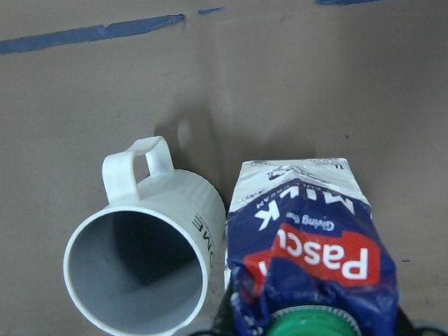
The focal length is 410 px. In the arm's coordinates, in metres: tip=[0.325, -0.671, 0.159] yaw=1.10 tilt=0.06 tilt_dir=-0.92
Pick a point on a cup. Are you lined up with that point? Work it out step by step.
Cup: at (138, 262)
Where the gripper would land: (295, 193)
Offset right in the image ≈ -0.117 m
Offset up in the image ≈ -0.043 m
Image right, in the arm's axes = (cos(yaw), sin(yaw)) = (cos(1.10), sin(1.10)) = (0.454, 0.891)
Image up, in the arm's axes = (-sin(yaw), cos(yaw)) = (-0.891, 0.454)
Move = offset right × image right + offset up × image up = -0.117 × (0.454, 0.891) + (-0.043) × (-0.891, 0.454) = (-0.015, -0.124) m
New position = tip + move = (0.325, -0.671) + (-0.015, -0.124) = (0.310, -0.795) m
Distance to move = √((-0.015)² + (-0.124)²) = 0.125 m
Lined up (within 0.02 m)? 0.125 ≥ 0.02, so no
